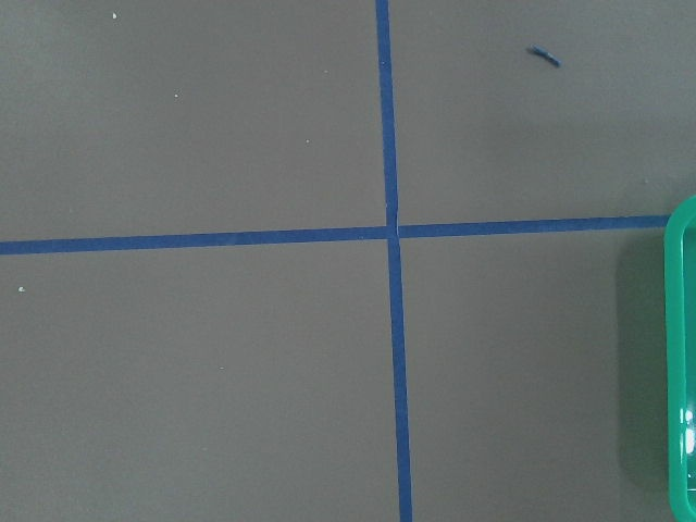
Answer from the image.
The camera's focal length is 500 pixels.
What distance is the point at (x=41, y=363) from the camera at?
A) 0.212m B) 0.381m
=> B) 0.381m
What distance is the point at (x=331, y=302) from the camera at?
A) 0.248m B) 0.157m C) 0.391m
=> C) 0.391m
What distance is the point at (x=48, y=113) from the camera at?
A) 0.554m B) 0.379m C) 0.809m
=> B) 0.379m
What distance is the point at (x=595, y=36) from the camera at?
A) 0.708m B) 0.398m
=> B) 0.398m
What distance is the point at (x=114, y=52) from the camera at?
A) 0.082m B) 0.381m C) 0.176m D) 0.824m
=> B) 0.381m
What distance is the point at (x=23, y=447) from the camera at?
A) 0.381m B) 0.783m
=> A) 0.381m
